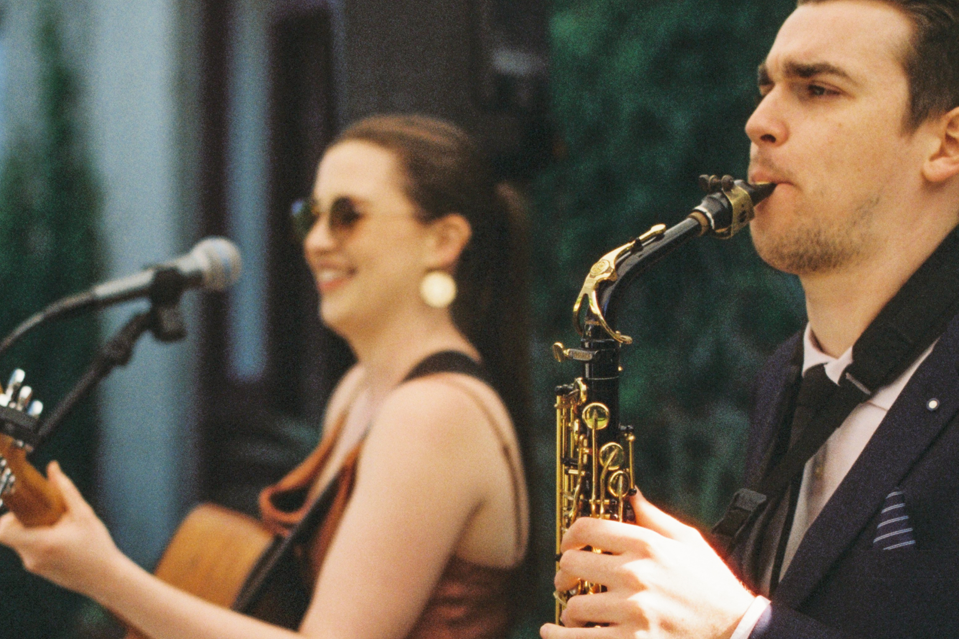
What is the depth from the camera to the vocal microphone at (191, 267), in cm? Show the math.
Edges: (79, 293), (240, 271)
True span across the view ~ 30.5 cm
Apparent span = sqrt((240 - 79)**2 + (293 - 271)**2) = 162 px
Focal length ~ 1280 px
Depth = focal length * true span / apparent span = 1280 * 30.5 / 162 = 241.0 cm
